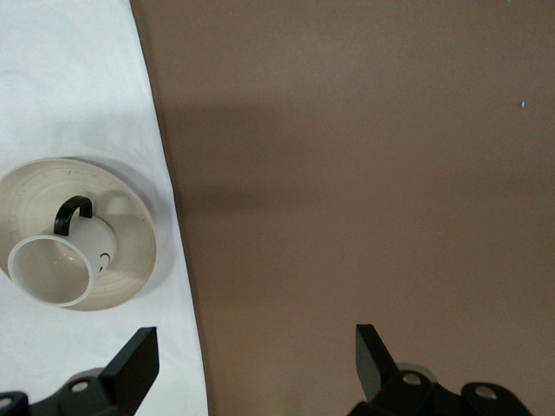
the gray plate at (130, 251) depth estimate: 48 cm.
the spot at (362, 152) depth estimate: 46 cm.
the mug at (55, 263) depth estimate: 46 cm.
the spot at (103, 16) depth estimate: 39 cm.
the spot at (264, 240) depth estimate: 49 cm.
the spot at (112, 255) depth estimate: 45 cm.
